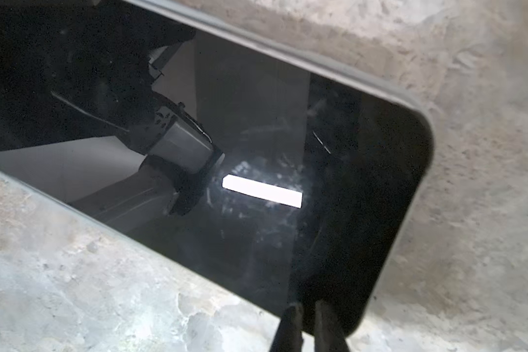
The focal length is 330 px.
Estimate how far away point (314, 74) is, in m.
0.091
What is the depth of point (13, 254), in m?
0.144
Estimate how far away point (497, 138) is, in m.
0.092
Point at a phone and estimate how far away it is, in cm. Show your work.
Position in the image: (241, 153)
Edge pixels: (126, 235), (219, 20)
Size in the image = √((219 - 126)² + (235 - 20)²) = 234 px
Physical size ≈ 7.6 cm
Depth = focal length · physical size / size in the image = 330 · 7.6 / 234 = 10.7 cm
